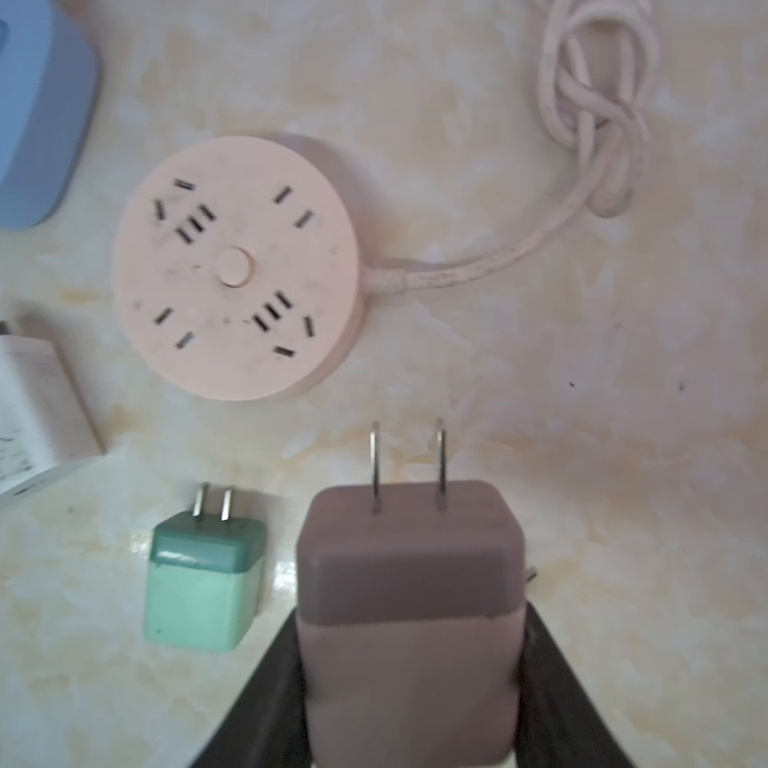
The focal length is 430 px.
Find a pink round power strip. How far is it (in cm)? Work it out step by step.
Location: (234, 251)
Edge pixels: (210, 139), (261, 398)
Apparent span = √((261 − 210)² + (398 − 139)²) = 264 px
Physical span ≈ 10.1 cm
Depth = focal length × physical span / apparent span = 430 × 10.1 / 264 = 16.5 cm
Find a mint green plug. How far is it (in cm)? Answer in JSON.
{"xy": [204, 566], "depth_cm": 17.4}
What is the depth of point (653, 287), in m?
0.20
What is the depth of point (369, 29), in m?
0.20
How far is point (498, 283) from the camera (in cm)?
20.0
